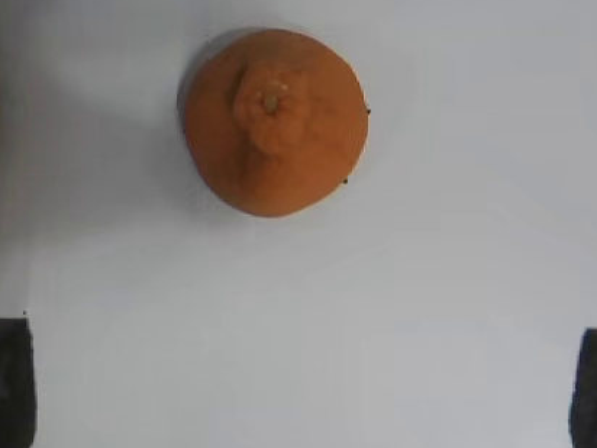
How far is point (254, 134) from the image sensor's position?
11.96 inches

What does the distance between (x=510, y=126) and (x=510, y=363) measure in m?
0.11

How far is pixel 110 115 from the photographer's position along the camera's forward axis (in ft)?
1.19

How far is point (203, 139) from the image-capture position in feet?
1.11

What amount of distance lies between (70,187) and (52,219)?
0.02 metres

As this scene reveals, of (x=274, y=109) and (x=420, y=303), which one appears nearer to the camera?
(x=274, y=109)

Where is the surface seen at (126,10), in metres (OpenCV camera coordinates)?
(-0.086, -0.107, 0.369)

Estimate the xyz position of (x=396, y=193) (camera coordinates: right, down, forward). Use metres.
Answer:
(0.047, -0.015, 0.358)

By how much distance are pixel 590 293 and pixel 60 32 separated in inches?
11.27

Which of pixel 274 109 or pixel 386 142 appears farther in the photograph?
pixel 386 142

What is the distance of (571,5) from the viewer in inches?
14.33

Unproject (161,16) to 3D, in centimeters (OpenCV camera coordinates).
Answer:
(-6.8, -10.4, 36.8)

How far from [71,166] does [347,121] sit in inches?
5.39

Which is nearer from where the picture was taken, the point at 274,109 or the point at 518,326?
the point at 274,109

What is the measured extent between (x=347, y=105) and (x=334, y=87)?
0.43 inches

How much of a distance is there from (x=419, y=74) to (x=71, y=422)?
0.23 metres

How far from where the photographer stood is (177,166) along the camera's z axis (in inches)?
14.22

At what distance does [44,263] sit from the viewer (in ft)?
1.18

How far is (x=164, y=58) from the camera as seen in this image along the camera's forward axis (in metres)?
0.37

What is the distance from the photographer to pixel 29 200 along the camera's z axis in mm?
361

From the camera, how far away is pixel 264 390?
1.154 feet
